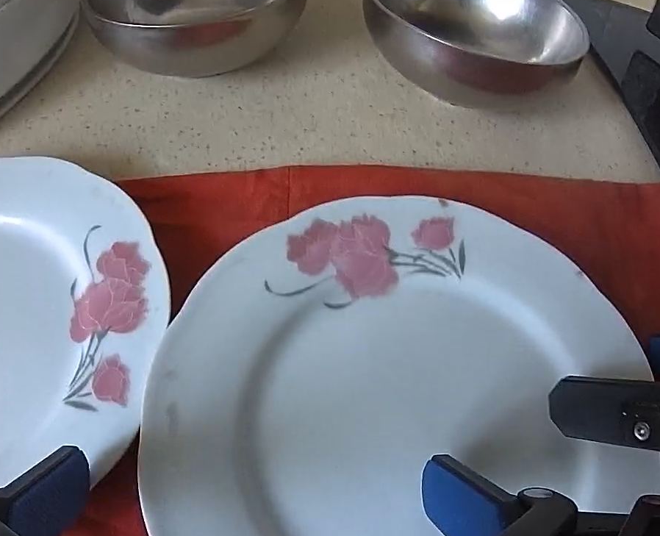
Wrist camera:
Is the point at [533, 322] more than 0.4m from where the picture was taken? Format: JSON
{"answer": false}

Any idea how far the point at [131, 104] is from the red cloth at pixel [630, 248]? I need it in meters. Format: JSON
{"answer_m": 0.242}

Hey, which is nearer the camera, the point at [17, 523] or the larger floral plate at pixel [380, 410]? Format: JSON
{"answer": "point at [17, 523]"}

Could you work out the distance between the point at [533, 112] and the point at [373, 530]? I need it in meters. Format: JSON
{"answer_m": 0.224}

